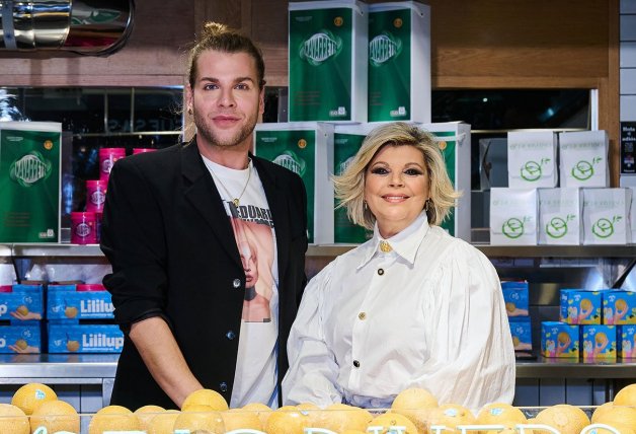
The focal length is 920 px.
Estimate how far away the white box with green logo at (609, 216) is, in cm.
377.9
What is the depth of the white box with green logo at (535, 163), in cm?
380.5
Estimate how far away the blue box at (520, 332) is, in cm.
382.4
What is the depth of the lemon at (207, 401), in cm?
145.8
